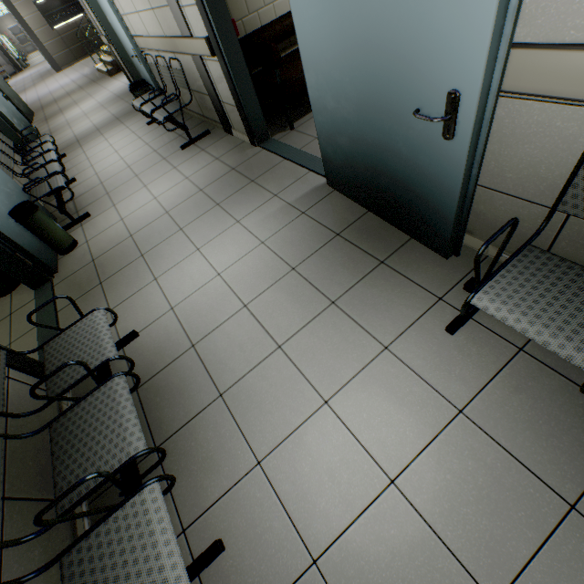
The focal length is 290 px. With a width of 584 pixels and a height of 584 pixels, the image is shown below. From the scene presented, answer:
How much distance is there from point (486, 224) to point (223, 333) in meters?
1.97

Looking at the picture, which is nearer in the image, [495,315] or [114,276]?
[495,315]

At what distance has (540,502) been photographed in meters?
1.25

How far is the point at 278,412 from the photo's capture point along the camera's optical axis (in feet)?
5.81

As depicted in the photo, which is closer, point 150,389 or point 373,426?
point 373,426

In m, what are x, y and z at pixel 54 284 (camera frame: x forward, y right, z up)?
(3.31, -2.70, 0.09)

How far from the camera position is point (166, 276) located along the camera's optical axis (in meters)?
2.84

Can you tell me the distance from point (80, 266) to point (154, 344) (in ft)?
5.96

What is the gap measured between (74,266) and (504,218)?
13.7ft

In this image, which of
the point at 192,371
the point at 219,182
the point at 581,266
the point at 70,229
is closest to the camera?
the point at 581,266

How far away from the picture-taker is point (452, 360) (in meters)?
1.67

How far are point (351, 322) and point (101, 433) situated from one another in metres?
1.55

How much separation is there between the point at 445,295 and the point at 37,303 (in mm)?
3925

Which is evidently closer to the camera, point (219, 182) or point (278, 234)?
point (278, 234)

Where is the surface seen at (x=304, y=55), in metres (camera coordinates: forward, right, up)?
(2.07, 0.09, 1.68)

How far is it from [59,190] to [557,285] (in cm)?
558

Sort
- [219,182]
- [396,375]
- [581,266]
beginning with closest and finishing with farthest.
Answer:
[581,266]
[396,375]
[219,182]

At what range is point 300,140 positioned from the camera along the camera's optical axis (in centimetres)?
372

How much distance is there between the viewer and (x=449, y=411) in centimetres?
153

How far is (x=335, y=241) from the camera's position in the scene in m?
2.49

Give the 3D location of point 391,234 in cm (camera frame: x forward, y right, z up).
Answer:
(237, 80, 47)

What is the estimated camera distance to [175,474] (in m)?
1.72

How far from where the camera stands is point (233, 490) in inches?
62.7
